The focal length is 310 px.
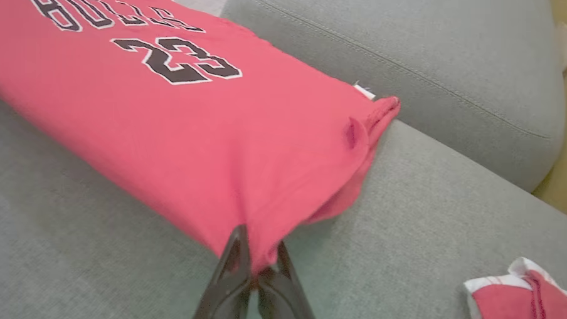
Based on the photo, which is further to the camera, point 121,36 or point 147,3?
point 147,3

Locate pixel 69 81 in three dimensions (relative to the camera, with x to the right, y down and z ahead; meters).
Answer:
(-0.119, -0.044, 0.167)

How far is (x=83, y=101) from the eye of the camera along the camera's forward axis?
15.8cm

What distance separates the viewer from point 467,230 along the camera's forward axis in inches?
9.38

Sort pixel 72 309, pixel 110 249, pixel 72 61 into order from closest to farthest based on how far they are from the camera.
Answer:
pixel 72 309 < pixel 110 249 < pixel 72 61

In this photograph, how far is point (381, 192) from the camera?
23.7 cm

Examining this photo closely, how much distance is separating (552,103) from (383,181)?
41.5 cm

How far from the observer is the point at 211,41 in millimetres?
290

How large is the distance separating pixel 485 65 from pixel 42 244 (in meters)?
0.562

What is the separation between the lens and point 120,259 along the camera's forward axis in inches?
6.01

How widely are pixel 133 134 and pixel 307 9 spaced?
1.374 ft

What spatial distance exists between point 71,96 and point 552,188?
59.6cm

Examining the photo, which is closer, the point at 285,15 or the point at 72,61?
the point at 72,61

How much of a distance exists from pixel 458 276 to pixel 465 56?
383 millimetres

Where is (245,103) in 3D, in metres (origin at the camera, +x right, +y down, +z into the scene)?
(-0.024, -0.035, 0.203)

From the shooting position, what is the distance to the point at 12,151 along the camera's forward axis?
177mm

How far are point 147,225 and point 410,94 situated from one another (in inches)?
16.47

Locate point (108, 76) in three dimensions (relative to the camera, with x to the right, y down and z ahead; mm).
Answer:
(-103, -50, 182)

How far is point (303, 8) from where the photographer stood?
499mm

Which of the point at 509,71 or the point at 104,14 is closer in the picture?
the point at 104,14

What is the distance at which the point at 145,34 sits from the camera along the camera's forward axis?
0.248m

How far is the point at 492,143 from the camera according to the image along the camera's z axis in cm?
46.7

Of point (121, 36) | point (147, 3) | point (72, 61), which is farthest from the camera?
point (147, 3)
